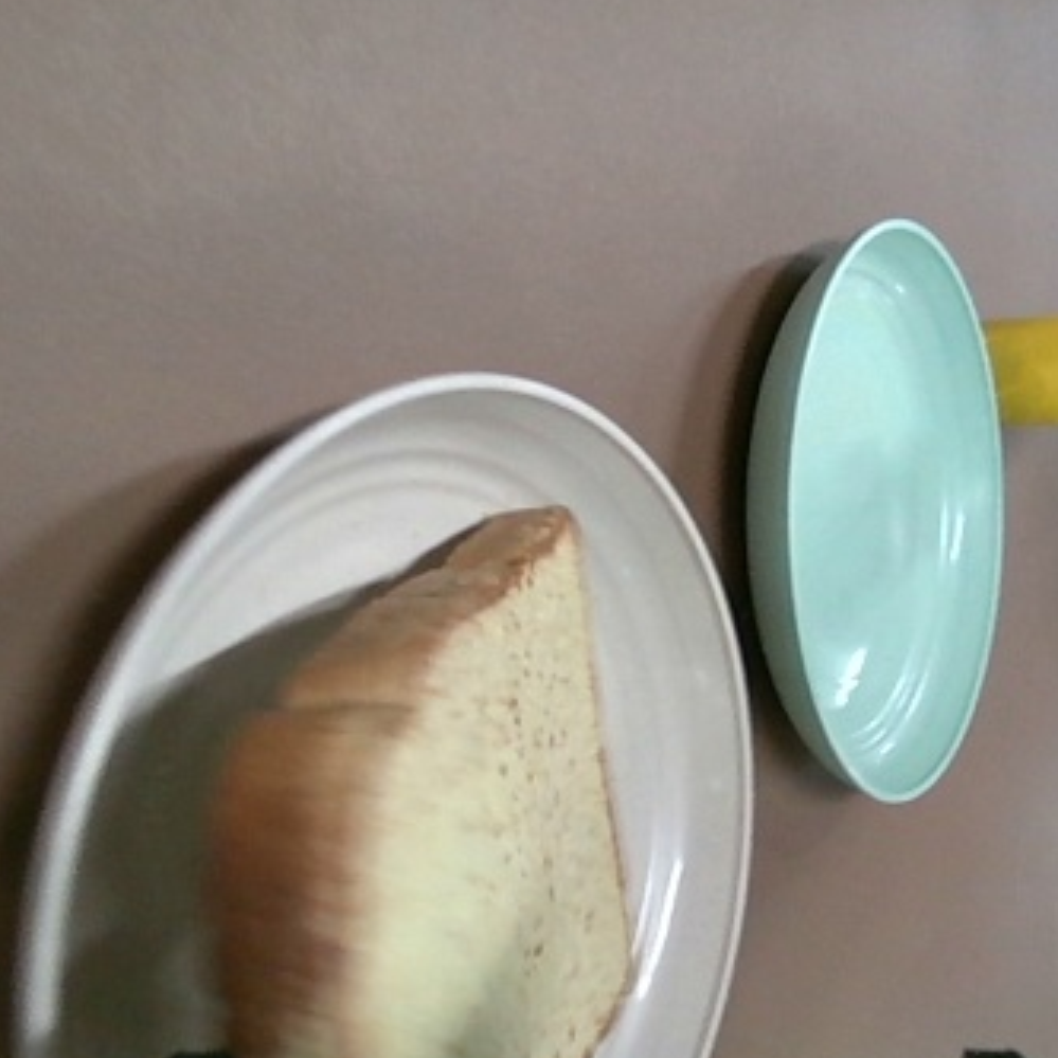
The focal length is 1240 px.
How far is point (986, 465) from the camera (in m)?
0.51
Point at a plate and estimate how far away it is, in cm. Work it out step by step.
Pixel: (878, 430)
Endpoints: (875, 227), (875, 795)
Size in pixels = 795 - 227 = 568 px
Real size ≈ 19.3 cm
Distance from the camera = focal length × real size / size in pixels = 1240 × 19.3 / 568 = 42.1 cm
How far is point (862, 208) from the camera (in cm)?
45.4
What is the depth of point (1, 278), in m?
0.18
